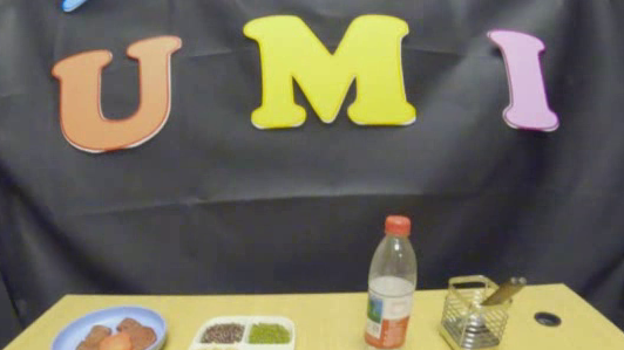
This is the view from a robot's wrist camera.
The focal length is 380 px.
Find the depth of point <180, 272>.
Options: 80.5 cm | 44.2 cm

80.5 cm

Check: point <283, 155> nearer than 100 cm to camera?
Options: No | Yes

Yes

point <392, 306> vs point <557, 295>, which is further away
Options: point <392, 306> | point <557, 295>

point <557, 295>

Work out how far point <103, 128> is from the camera's viewpoint.
Options: 19.7 cm | 78.3 cm | 39.3 cm | 156.3 cm

78.3 cm

Find the distance between point <531, 68> and the camera.
Options: 167.4 cm | 115.4 cm | 79.5 cm | 242.8 cm

79.5 cm

What's the depth of point <218, 143> in this frame?
Options: 39.4 cm | 9.3 cm | 19.1 cm | 81.0 cm

81.0 cm

